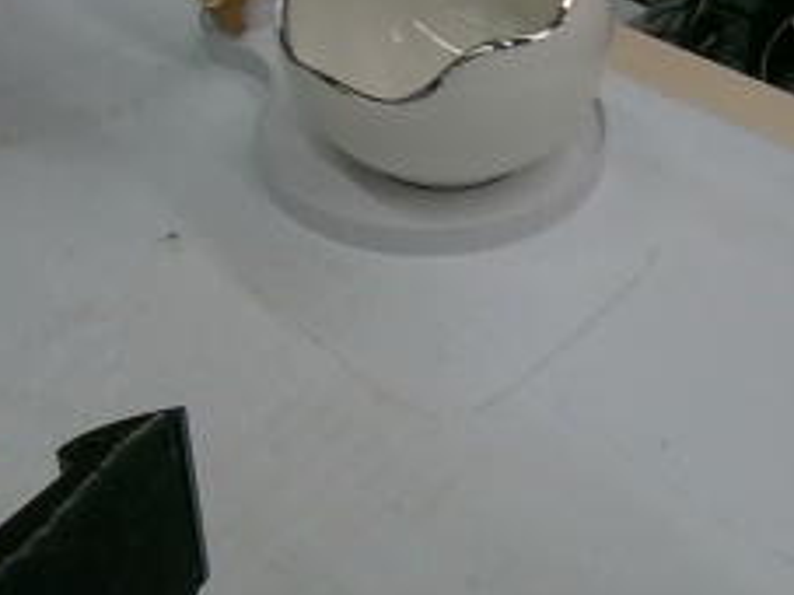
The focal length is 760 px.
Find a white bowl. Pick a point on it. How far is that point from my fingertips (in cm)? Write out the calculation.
Where the fingertips would meet: pixel (538, 449), depth ≈ 11.2 cm
White bowl: pixel (400, 64), depth ≈ 36.5 cm
Forward = object depth - fingertip depth = 36.5 - 11.2 = 25.3 cm
Right of the fingertips ≈ -4.6 cm
Down from the fingertips ≈ -17.0 cm
Distance = √(forward² + right² + down²) = √(25.3² + (-4.6)² + (-17.0)²) = 30.8 cm
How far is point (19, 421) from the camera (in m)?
0.27
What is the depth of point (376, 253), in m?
0.33
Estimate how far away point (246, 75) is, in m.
0.42
